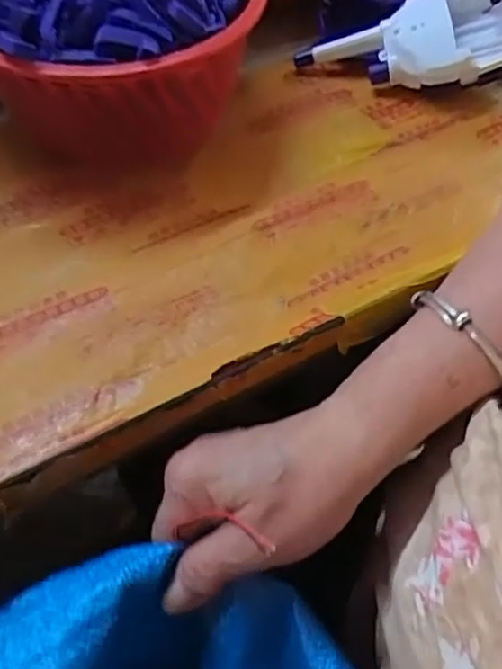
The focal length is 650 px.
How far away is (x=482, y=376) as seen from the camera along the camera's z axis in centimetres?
28.1

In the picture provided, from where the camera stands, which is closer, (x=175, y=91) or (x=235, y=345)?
(x=235, y=345)

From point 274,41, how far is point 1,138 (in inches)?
8.06

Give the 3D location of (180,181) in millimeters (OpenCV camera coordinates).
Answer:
(-41, -91, 406)

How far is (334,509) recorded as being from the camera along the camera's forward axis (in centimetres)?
27.1

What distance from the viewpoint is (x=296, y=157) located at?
0.419 meters

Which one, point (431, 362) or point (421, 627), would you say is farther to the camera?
point (431, 362)

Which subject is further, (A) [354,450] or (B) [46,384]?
(B) [46,384]

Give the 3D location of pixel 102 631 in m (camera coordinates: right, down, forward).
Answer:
(-0.064, 0.127, 0.271)

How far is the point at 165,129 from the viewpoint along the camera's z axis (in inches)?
15.04

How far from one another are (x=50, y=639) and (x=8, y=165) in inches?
10.97

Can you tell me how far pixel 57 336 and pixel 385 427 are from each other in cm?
16.9

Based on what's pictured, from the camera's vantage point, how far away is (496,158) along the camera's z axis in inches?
16.60

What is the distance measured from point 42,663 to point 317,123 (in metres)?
0.350

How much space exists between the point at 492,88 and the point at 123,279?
0.290m

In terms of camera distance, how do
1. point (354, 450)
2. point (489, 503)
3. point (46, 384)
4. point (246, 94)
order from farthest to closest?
point (246, 94)
point (46, 384)
point (354, 450)
point (489, 503)

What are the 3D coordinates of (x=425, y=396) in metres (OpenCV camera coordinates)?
(0.076, 0.027, 0.276)

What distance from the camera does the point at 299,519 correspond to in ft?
0.872

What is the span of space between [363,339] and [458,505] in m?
0.106

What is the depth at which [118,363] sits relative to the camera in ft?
1.062

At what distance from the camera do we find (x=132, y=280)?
359 millimetres

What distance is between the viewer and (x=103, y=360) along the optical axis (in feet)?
1.069

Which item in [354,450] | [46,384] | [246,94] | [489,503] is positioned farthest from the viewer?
[246,94]
